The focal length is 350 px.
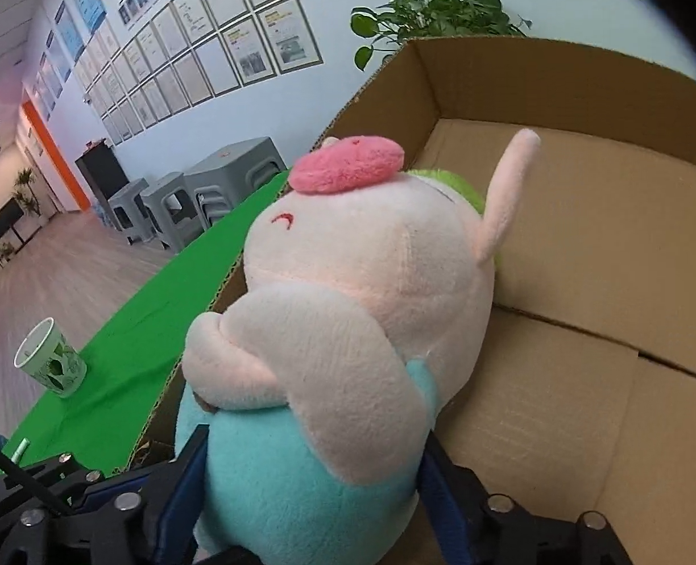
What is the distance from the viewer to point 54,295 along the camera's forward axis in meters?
2.160

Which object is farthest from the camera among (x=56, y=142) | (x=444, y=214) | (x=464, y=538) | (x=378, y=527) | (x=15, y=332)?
(x=56, y=142)

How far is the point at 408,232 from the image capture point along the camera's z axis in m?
0.102

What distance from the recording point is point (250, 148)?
3.992ft

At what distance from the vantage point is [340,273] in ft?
0.329

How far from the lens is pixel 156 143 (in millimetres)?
1986

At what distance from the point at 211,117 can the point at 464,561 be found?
1.986 meters

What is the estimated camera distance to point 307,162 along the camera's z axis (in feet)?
0.400

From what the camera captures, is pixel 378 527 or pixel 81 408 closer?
pixel 378 527

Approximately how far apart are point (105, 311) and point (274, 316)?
205.9cm

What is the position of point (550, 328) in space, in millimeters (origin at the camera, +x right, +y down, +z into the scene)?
(97, 18, 145)

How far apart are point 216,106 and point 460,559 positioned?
6.297 ft

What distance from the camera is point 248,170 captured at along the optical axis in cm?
121.2

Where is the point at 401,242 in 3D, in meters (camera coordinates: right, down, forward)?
(0.015, -0.012, 0.101)

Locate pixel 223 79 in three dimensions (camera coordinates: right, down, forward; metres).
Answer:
(-0.560, -1.010, 1.412)

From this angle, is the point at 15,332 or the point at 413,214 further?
the point at 15,332

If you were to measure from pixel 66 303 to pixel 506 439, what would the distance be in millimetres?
2772

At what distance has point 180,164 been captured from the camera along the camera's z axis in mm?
2041

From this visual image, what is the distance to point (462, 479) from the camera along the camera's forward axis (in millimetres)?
79

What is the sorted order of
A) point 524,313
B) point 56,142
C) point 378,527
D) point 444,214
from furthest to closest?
point 56,142 > point 524,313 > point 444,214 > point 378,527

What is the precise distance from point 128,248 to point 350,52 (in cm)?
206.9

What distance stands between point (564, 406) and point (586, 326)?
4.0cm

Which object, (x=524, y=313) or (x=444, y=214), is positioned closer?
(x=444, y=214)
